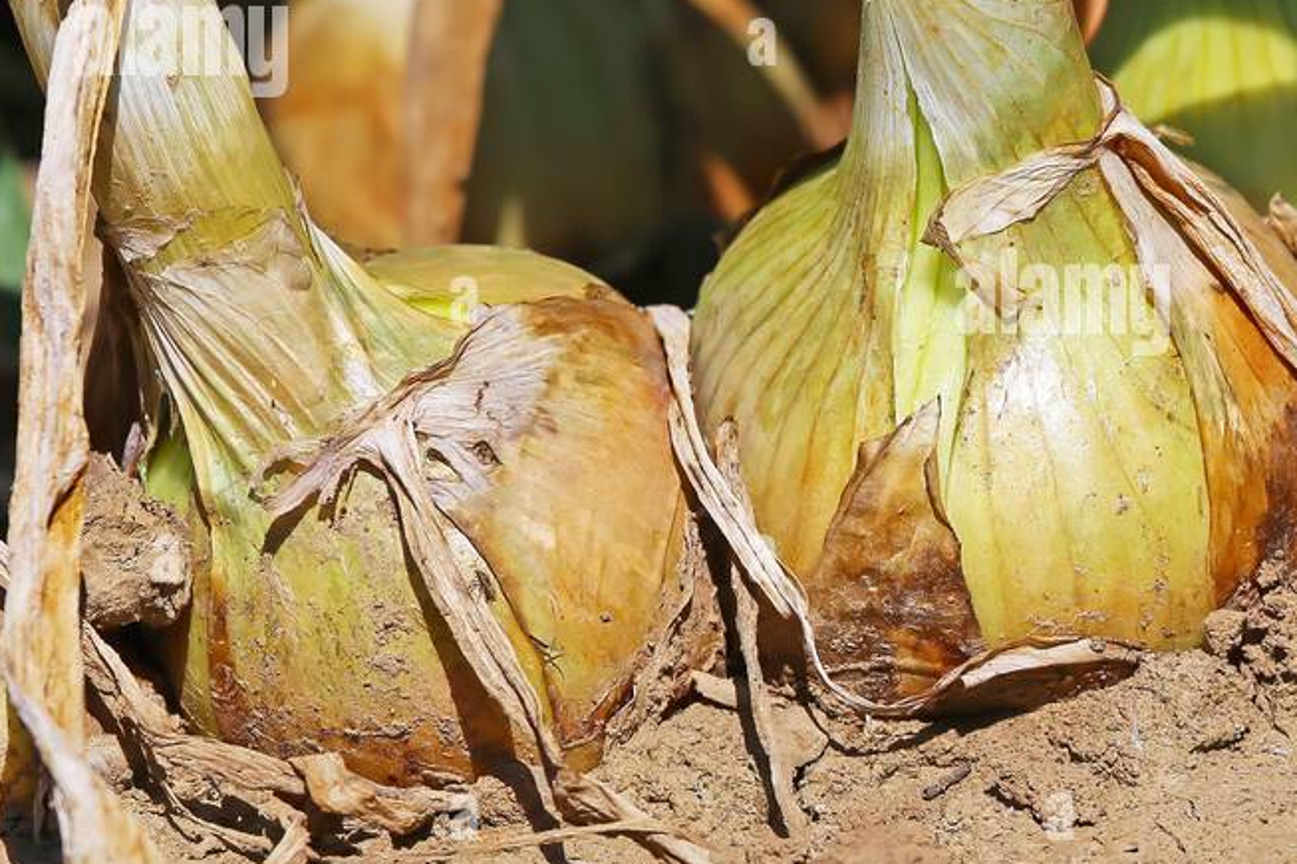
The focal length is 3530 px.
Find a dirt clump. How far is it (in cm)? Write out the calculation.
Location: (132, 553)
Edges: (106, 457), (151, 624)
Size in the image = sqrt((151 - 106)^2 + (624 - 457)^2) = 173 px
Actual size: about 2.2 cm
Depth = focal length * actual size / size in the image = 3530 * 2.2 / 173 = 44.9 cm
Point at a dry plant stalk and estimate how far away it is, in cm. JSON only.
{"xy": [58, 459], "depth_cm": 42.9}
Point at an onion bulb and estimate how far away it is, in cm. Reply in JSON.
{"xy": [996, 368], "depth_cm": 45.0}
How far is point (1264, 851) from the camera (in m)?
0.440
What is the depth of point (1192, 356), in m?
0.458
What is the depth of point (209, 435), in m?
0.450
